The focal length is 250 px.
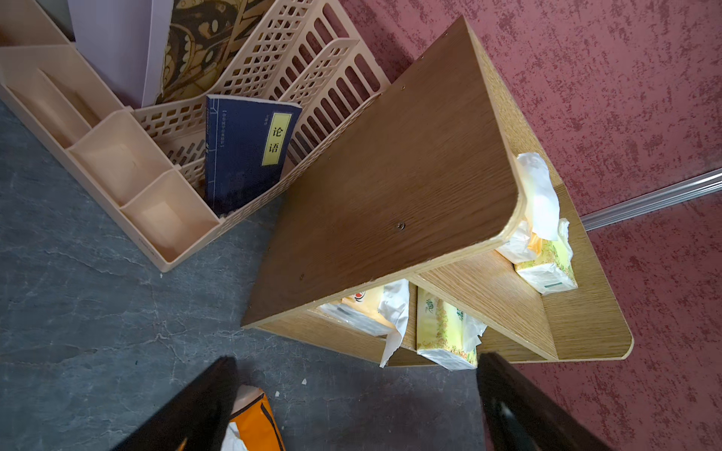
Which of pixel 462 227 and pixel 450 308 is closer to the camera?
pixel 462 227

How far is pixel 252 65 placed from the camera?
39.9 cm

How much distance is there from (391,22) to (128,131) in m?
0.443

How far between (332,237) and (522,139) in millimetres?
312

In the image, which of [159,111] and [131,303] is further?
[159,111]

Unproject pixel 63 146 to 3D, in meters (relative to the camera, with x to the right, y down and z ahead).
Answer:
(-0.353, -0.086, 0.302)

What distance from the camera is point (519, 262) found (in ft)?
1.069

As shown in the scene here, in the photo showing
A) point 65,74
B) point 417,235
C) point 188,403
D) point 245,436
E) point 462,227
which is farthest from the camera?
point 65,74

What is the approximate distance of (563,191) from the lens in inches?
16.51

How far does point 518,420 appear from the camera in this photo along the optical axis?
7.4 cm

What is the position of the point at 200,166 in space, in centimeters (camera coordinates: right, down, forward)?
(-23.0, -7.8, 36.8)

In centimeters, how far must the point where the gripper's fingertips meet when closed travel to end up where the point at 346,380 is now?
44.3

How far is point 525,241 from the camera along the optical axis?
0.916 feet

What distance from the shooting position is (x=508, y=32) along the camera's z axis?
44.5 centimetres

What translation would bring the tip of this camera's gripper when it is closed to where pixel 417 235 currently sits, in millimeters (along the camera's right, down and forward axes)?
(42, -42, 87)

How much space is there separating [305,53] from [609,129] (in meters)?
0.663

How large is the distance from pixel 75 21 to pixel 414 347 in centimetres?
54.9

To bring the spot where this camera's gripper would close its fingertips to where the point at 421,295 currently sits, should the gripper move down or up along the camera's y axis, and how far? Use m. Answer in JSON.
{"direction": "down", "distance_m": 0.059}

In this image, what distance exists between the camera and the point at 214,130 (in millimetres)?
323

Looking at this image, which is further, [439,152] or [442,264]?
[439,152]

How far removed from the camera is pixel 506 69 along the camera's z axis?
1.612 feet

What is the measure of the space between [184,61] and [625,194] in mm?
1037

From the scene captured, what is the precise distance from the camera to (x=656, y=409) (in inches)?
21.52

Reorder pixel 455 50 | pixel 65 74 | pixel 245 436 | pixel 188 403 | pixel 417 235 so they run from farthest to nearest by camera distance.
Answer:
pixel 65 74, pixel 245 436, pixel 455 50, pixel 417 235, pixel 188 403

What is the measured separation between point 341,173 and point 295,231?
111 millimetres

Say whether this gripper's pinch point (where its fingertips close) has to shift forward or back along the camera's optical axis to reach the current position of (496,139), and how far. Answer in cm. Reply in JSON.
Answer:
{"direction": "forward", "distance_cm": 6.9}

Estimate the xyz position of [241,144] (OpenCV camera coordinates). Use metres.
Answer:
(-0.169, -0.107, 0.367)
